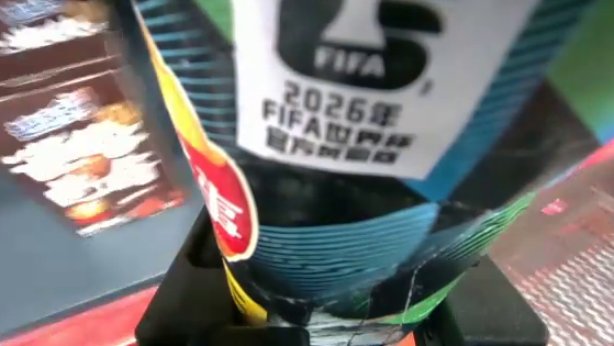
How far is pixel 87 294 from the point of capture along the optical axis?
0.300m

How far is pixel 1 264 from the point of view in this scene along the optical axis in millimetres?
310

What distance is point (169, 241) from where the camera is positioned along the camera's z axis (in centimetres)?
32.3

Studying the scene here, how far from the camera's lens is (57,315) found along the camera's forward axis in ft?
0.955

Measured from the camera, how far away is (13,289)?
0.985ft

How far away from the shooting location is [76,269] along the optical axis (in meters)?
0.310

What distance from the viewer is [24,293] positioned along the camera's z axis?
299 mm

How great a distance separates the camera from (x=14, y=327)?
28.6 cm

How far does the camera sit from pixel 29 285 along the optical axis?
0.992ft
